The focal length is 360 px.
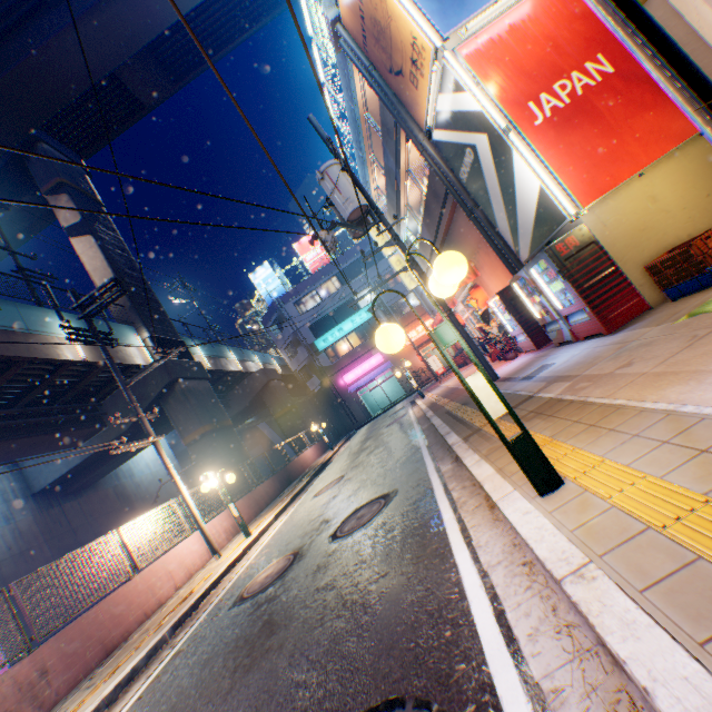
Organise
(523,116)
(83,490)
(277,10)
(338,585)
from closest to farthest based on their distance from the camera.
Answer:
(338,585) < (523,116) < (83,490) < (277,10)

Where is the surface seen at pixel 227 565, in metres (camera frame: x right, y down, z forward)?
(-3.19, 5.21, 8.85)

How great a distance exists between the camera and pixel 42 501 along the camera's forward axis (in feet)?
62.0

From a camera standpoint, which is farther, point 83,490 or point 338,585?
point 83,490

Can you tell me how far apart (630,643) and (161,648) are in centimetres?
770

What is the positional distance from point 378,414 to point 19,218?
29.7 meters

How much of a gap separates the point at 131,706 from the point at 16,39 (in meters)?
27.4

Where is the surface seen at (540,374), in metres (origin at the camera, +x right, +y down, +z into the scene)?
(3.80, 0.38, 7.34)

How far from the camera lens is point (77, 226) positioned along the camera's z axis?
20312mm

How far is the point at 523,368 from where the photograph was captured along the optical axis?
9.10 meters

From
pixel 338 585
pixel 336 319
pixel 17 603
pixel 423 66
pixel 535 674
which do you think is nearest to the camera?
pixel 535 674

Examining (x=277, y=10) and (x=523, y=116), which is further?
(x=277, y=10)

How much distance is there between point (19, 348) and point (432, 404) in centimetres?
1504

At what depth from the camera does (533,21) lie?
729 cm

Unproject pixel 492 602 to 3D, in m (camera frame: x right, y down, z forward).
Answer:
(0.97, 1.76, 2.54)

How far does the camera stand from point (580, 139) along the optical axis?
276 inches

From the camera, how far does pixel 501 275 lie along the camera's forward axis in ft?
38.3

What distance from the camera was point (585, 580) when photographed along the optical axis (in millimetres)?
1944

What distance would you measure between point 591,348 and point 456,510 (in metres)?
4.48

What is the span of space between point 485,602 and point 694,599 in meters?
1.39

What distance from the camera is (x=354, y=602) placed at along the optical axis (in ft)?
12.3

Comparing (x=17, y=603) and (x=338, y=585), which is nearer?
(x=338, y=585)

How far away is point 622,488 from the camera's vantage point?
2.46m
